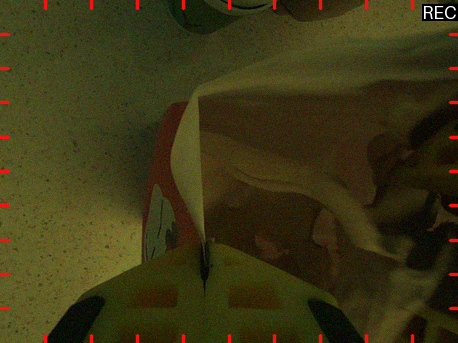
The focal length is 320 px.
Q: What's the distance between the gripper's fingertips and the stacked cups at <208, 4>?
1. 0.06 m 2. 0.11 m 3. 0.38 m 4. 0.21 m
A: 4
